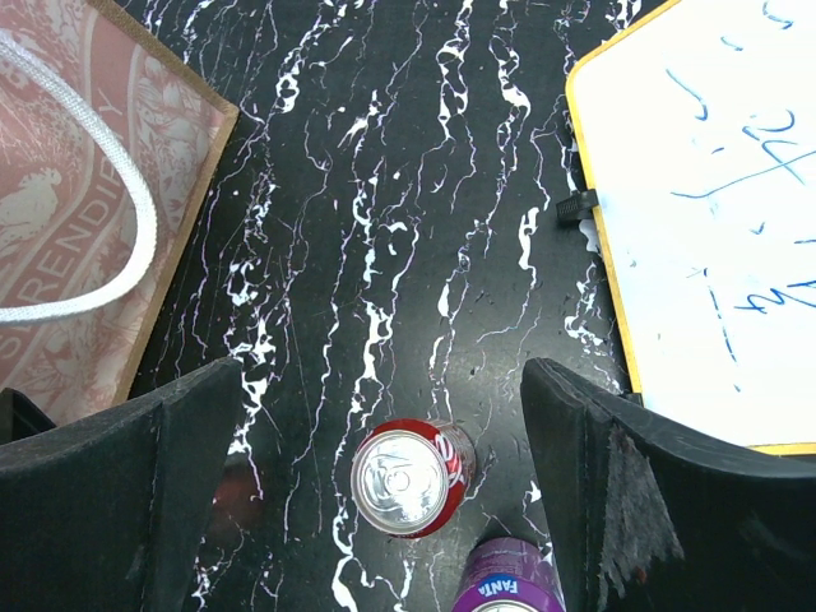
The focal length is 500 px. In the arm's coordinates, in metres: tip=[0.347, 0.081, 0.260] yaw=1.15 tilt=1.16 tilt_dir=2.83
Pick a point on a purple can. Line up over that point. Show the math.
Purple can: pixel (508, 576)
Where the gripper would land: (470, 415)
Offset right in the picture ≈ 0.026 m
Offset up in the picture ≈ -0.090 m
Picture right, in the arm's axes = (cos(yaw), sin(yaw)) = (cos(1.15), sin(1.15)) = (0.408, 0.913)
Picture up, in the arm's axes = (-sin(yaw), cos(yaw)) = (-0.913, 0.408)
Move = offset right × picture right + offset up × picture up = 0.026 × (0.408, 0.913) + (-0.090) × (-0.913, 0.408) = (0.093, -0.013) m
Goal = tip + move = (0.347, 0.081) + (0.093, -0.013) = (0.440, 0.068) m
Distance to move = √(0.093² + (-0.013)²) = 0.094 m
Already lined up (within 0.02 m)? 0.094 ≥ 0.02, so no
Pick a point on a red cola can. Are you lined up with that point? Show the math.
Red cola can: pixel (415, 466)
Where the gripper would land: (470, 415)
Offset right in the picture ≈ -0.019 m
Offset up in the picture ≈ -0.033 m
Picture right, in the arm's axes = (cos(yaw), sin(yaw)) = (cos(1.15), sin(1.15)) = (0.408, 0.913)
Picture up, in the arm's axes = (-sin(yaw), cos(yaw)) = (-0.913, 0.408)
Move = offset right × picture right + offset up × picture up = -0.019 × (0.408, 0.913) + (-0.033) × (-0.913, 0.408) = (0.022, -0.031) m
Goal = tip + move = (0.347, 0.081) + (0.022, -0.031) = (0.369, 0.050) m
Distance to move = √(0.022² + (-0.031)²) = 0.038 m
Lined up (within 0.02 m)? 0.038 ≥ 0.02, so no
